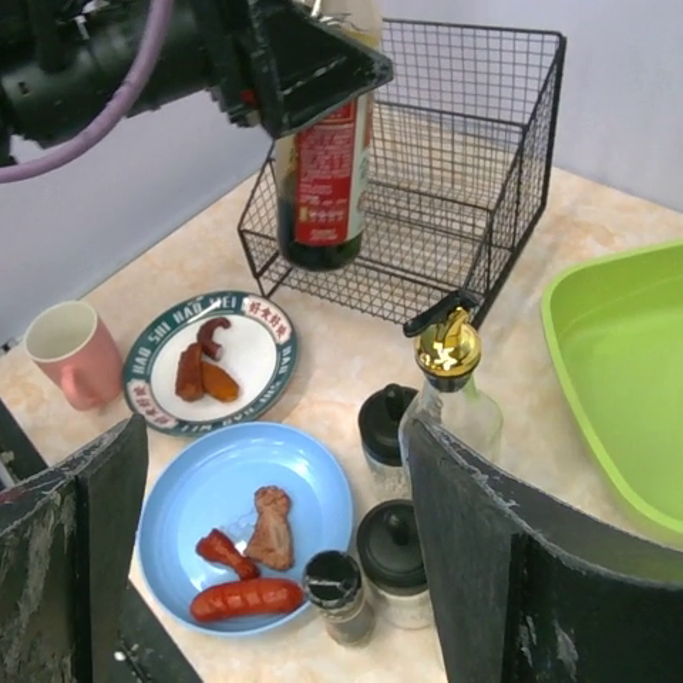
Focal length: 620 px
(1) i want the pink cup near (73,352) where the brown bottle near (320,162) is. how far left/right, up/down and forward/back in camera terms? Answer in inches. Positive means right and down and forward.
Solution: [9.4, -4.8, -8.9]
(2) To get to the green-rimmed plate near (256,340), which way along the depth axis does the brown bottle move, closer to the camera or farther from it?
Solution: farther
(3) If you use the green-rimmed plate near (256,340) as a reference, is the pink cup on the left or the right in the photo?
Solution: left
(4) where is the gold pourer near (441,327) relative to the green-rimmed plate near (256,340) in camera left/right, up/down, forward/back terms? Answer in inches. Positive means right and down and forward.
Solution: [4.7, -0.1, -15.1]
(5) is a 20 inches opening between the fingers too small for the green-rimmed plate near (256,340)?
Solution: no
